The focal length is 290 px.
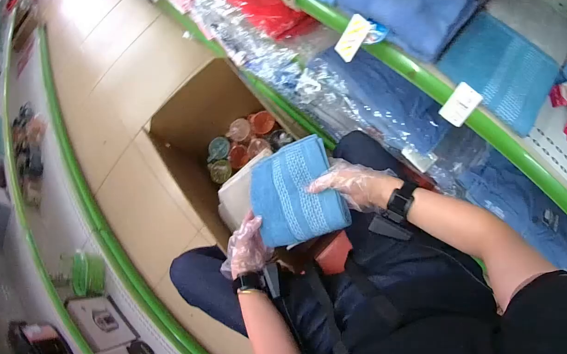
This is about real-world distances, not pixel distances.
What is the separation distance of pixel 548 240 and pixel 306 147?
2.029 feet

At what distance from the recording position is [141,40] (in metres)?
1.450

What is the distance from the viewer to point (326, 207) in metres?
0.467

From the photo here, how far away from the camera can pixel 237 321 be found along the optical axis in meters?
0.545

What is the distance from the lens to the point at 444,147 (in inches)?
22.59

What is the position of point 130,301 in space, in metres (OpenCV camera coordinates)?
(-0.663, 0.535, 0.998)

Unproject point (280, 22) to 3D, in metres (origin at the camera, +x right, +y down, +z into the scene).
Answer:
(-0.023, -0.413, 0.698)

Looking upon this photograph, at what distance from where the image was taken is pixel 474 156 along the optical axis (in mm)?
559

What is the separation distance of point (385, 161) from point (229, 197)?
41.6 centimetres

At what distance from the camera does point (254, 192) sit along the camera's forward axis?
545mm

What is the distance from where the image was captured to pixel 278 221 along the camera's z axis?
1.673ft

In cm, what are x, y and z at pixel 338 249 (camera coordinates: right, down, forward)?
(11.3, 16.0, 60.4)

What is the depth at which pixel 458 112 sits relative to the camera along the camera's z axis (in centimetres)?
37.2

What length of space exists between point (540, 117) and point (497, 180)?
0.773 ft

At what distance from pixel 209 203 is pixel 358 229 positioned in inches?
22.11

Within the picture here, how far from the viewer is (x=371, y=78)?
2.011ft
